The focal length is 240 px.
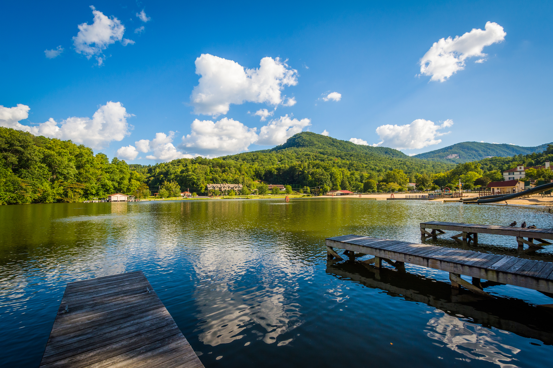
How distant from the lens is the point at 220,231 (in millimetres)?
21141

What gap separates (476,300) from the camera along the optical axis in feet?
24.2

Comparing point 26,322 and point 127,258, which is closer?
point 26,322

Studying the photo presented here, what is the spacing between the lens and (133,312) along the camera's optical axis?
5320 millimetres

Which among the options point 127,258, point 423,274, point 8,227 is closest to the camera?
point 423,274

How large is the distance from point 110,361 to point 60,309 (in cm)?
287

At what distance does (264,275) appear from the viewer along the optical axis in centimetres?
995

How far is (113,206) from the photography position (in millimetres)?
59062

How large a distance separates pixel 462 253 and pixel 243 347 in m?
8.57

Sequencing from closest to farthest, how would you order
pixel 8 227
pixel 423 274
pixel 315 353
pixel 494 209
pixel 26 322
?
pixel 315 353 → pixel 26 322 → pixel 423 274 → pixel 8 227 → pixel 494 209

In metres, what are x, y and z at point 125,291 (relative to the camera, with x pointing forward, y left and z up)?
(6.61, 4.11, -2.91)

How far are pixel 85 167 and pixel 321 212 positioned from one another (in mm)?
79483

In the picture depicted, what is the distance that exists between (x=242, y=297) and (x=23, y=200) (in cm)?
7528

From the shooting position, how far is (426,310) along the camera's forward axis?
681 cm

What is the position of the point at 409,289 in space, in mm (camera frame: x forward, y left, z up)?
(8406, -4601, -3633)

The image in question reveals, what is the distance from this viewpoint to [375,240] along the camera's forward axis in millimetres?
11586

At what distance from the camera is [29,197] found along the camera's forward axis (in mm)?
57344

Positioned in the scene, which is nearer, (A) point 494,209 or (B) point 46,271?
(B) point 46,271

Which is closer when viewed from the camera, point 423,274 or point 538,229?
point 423,274

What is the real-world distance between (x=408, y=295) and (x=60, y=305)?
375 inches

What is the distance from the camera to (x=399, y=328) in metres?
5.95

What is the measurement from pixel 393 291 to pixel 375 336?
3.11 metres

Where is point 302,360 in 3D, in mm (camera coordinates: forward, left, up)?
(4809, -505, -3484)
